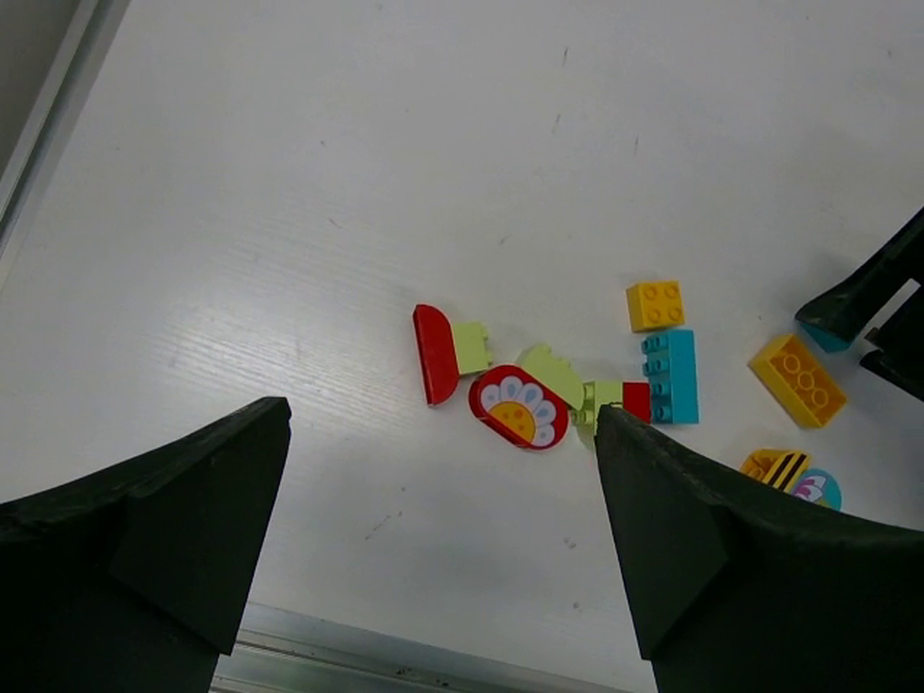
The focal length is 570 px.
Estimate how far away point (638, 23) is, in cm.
44.3
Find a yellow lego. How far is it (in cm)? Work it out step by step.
Location: (784, 367)
Endpoints: (768, 345), (830, 419)
Apparent span = sqrt((830 - 768)^2 + (419 - 345)^2) = 97 px
True span: about 7.0 cm
Distance = focal length * true span / apparent span = 570 * 7.0 / 97 = 41.1 cm
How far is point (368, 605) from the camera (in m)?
0.35
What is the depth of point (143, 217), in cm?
35.9
